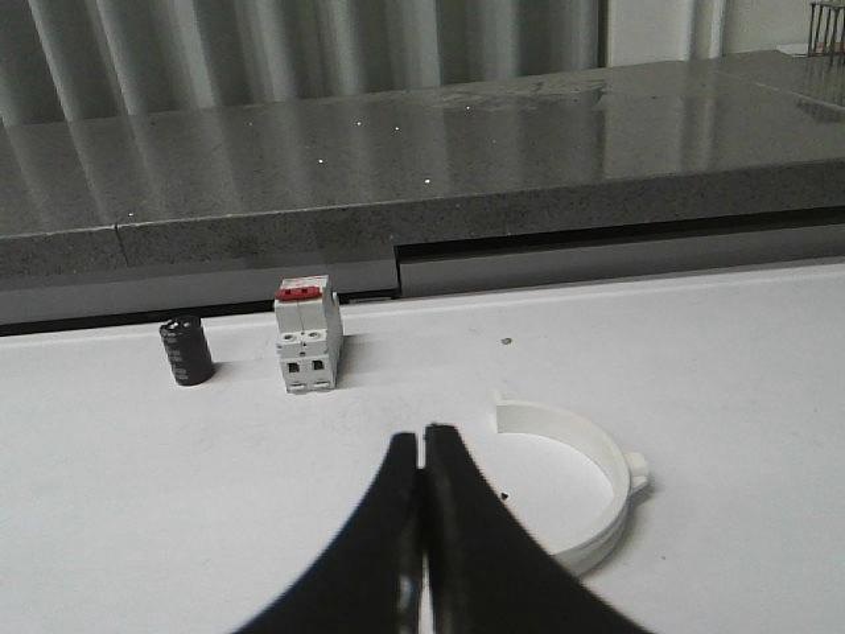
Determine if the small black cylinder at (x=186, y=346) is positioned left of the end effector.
yes
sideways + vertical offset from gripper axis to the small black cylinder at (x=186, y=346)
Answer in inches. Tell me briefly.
Move 6.9 inches to the left and 5.0 inches down.
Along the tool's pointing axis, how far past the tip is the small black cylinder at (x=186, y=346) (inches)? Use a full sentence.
Only counting the approach direction, the small black cylinder at (x=186, y=346) is forward of the fingertip plane by 13.3 inches.
